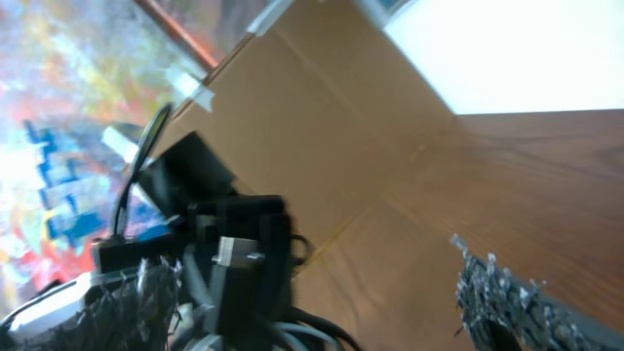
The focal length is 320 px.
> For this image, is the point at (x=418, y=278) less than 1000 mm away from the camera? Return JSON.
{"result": true}
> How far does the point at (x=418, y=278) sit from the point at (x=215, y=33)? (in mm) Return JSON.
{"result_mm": 803}
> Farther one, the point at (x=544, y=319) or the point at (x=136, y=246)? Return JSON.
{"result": "point at (x=136, y=246)"}
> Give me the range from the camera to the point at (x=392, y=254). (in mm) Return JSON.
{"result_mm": 714}
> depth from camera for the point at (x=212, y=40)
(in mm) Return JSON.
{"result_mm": 880}
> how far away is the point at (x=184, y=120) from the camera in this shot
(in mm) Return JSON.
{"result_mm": 901}
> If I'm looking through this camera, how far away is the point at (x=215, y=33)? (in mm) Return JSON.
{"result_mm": 878}
